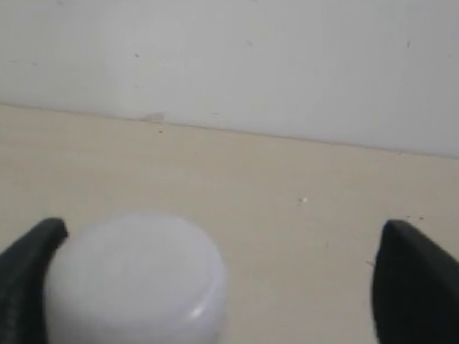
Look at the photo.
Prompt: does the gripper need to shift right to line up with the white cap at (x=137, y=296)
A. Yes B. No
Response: B.

